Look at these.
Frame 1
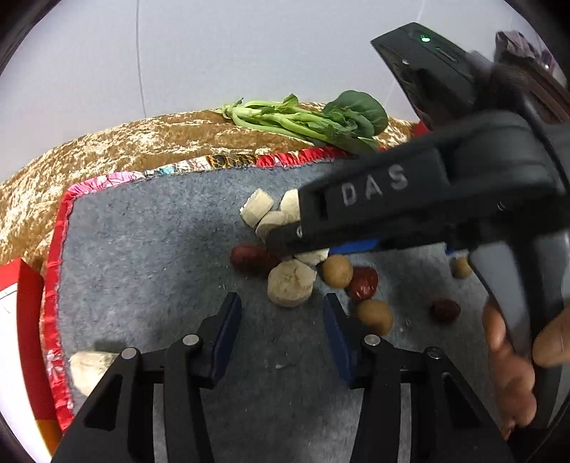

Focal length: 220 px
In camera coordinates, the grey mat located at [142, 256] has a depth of 113 mm.
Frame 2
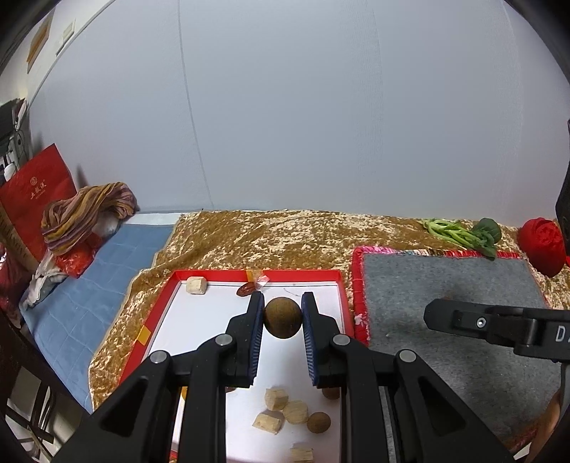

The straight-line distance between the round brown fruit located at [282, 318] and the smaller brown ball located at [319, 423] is 139 mm.
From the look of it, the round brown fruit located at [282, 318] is 107 mm from the camera.
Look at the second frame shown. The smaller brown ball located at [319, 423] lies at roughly 152 mm from the camera.
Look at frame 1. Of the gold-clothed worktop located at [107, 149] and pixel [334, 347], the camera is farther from the gold-clothed worktop located at [107, 149].
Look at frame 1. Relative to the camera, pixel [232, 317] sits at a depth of 94 mm.
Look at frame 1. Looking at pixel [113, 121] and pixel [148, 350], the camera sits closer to pixel [148, 350].
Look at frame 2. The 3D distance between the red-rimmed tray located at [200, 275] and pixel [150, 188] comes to 362 mm.
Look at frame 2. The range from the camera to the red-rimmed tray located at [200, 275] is 328 mm.
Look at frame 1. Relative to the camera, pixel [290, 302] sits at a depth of 114 mm.
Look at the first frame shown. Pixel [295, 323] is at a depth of 117 mm.
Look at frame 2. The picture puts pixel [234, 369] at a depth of 69 mm.
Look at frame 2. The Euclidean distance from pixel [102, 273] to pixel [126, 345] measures 237 mm.
